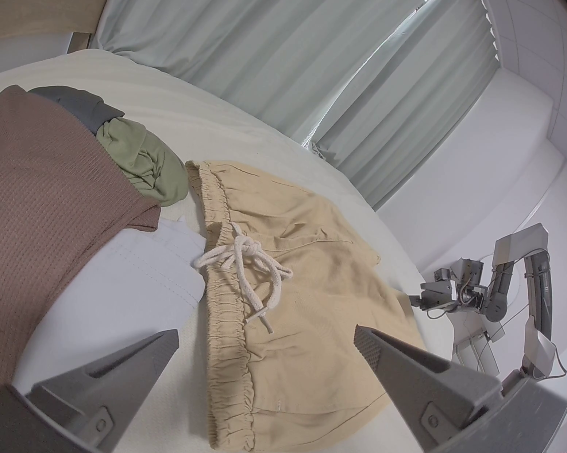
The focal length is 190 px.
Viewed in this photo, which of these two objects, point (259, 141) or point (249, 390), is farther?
point (259, 141)

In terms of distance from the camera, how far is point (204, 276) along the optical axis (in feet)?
0.501

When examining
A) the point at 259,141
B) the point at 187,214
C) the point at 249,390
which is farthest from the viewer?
the point at 259,141

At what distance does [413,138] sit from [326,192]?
156.6 cm

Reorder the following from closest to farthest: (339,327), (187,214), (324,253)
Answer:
(187,214), (339,327), (324,253)

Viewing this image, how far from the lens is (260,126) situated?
2.840ft

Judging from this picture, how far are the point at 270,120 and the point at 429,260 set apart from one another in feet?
6.804

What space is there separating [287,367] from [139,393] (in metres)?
0.124

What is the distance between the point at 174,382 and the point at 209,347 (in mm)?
35

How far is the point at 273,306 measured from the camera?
153 mm

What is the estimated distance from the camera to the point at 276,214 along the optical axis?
261 mm

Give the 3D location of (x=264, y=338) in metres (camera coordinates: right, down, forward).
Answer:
(-0.015, 0.094, 0.143)

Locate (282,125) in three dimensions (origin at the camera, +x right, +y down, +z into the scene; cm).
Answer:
(0.2, -67.6, 119.4)

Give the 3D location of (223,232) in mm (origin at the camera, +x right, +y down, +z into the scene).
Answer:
(-57, 6, 174)

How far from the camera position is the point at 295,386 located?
5.03 inches

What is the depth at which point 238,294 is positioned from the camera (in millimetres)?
152

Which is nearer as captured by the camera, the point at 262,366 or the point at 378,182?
the point at 262,366

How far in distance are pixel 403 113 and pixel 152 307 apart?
1947 mm

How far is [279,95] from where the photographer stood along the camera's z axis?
1.028 meters

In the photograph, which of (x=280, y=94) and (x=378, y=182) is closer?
(x=280, y=94)

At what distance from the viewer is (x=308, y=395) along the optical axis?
0.428 feet

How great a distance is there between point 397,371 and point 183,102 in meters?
0.671

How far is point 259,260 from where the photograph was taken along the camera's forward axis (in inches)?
7.20
